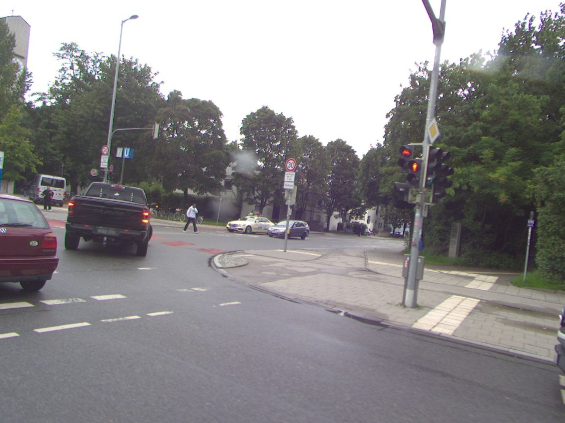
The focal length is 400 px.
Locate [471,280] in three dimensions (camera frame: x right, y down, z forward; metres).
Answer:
(6.76, 2.36, 13.79)

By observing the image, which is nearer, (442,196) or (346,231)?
(442,196)

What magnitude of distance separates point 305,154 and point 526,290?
40353 millimetres

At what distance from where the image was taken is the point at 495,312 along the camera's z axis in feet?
28.3

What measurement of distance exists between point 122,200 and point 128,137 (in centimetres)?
3091

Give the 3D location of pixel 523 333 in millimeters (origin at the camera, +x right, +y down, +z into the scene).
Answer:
(4349, 2124, 6899)

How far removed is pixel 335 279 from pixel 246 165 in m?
34.6

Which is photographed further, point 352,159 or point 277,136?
point 352,159

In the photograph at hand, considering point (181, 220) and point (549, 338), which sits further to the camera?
point (181, 220)

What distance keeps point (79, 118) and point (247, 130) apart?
54.1 feet

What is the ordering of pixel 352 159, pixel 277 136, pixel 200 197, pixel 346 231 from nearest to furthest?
1. pixel 277 136
2. pixel 200 197
3. pixel 352 159
4. pixel 346 231

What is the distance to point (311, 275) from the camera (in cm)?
1166

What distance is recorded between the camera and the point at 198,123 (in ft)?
132

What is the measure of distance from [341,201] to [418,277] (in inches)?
1937

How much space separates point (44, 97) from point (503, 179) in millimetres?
68933

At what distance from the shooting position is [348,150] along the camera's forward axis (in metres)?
58.0

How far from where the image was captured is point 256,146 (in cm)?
4300

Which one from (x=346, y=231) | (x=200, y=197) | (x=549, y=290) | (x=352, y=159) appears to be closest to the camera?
(x=549, y=290)

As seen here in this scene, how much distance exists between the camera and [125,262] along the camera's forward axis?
10.3m

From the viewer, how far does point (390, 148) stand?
83.7ft

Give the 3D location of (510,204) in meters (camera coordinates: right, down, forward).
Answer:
(10.42, -0.30, 17.70)

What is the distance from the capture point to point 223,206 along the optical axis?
4550 centimetres

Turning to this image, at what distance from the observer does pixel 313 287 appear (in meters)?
9.54
